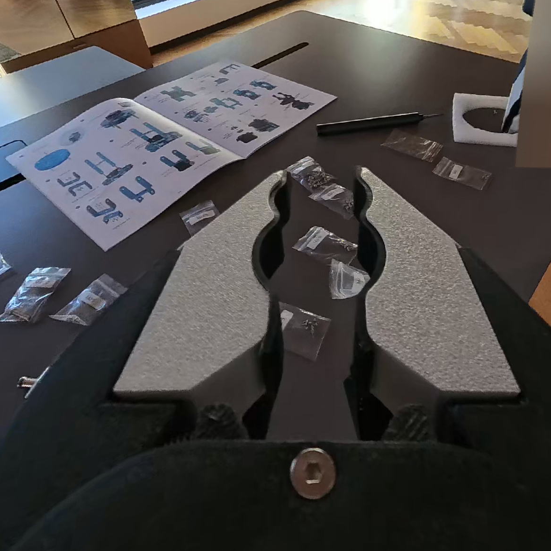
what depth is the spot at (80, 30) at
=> It's 256.0 centimeters away.
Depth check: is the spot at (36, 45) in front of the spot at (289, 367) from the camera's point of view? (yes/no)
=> no
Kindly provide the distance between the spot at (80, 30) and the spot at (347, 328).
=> Around 314.9 centimeters, point to point.
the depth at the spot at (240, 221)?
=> The camera is 10.6 centimeters from the spot at (240, 221).
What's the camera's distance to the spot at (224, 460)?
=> 5.8 centimeters from the camera.
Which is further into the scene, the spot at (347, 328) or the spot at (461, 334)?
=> The spot at (347, 328) is further.
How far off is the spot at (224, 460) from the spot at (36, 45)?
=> approx 324.1 centimeters
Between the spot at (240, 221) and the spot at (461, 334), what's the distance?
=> My estimate is 6.2 centimeters.
